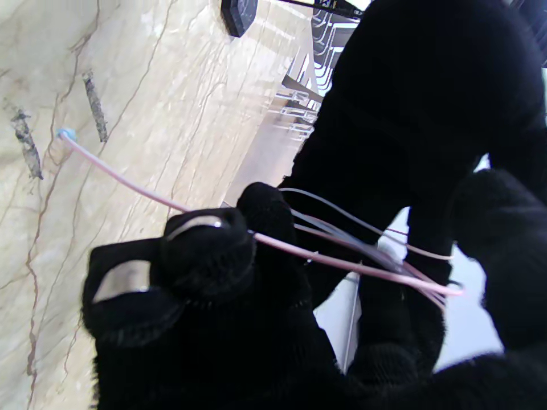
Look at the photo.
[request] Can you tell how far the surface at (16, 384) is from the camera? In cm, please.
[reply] Approximately 22.1 cm.
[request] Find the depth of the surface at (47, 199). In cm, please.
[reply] Approximately 20.3 cm.
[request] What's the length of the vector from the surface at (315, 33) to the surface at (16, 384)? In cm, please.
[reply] Approximately 114.4 cm.
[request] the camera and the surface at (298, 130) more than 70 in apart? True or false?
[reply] False.
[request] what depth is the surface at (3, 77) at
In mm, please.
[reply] Approximately 156 mm.
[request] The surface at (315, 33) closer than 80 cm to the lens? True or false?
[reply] False.
